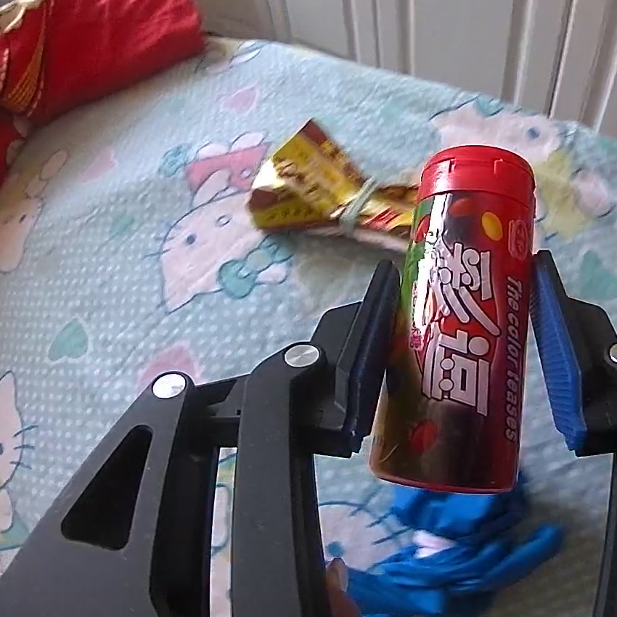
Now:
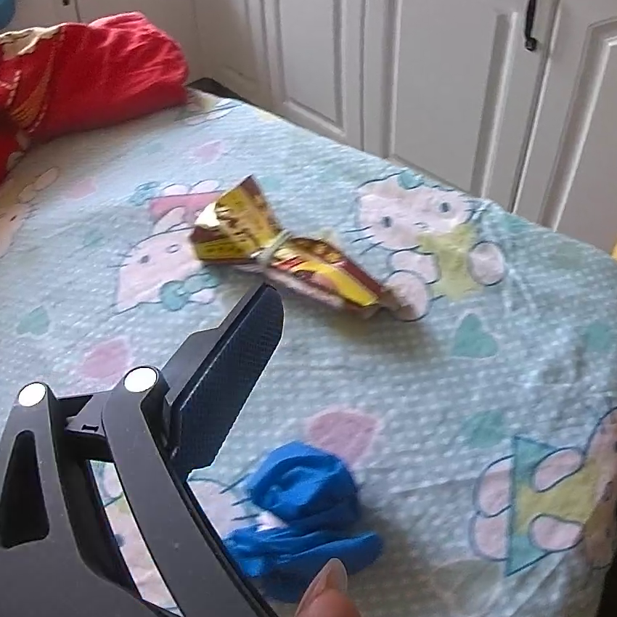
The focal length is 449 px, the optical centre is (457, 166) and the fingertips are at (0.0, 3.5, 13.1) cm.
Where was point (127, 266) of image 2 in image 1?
[170, 252]
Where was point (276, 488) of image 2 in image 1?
[435, 504]
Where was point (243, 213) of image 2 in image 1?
[309, 165]
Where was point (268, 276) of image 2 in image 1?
[356, 237]
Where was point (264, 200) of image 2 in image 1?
[335, 147]
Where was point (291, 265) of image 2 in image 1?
[385, 221]
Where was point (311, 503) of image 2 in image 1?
[487, 514]
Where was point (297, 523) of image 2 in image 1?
[469, 539]
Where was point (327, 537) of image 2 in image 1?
[506, 545]
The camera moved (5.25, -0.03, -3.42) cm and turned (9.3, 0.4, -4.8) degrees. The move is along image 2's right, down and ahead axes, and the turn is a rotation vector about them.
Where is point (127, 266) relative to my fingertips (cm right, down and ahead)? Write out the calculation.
Same point in image 1: (170, 252)
Lens distortion: too large to triangulate
Depth ≈ 22.2 cm
Right of the camera ≈ -21.0 cm
Down from the camera ≈ 6.4 cm
Offset = (right, down, depth) - fingertips = (-21.0, 6.4, 22.2) - (0.0, 3.5, 13.1) = (-21.0, 2.9, 9.1) cm
Between the fingers? no
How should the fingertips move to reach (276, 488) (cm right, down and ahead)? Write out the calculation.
Same point in image 1: (435, 504)
Lens distortion: too large to triangulate
Depth ≈ 12.8 cm
Right of the camera ≈ -7.0 cm
Down from the camera ≈ 12.4 cm
Offset = (right, down, depth) - fingertips = (-7.0, 12.4, 12.8) - (0.0, 3.5, 13.1) = (-7.0, 8.9, -0.3) cm
Between the fingers? no
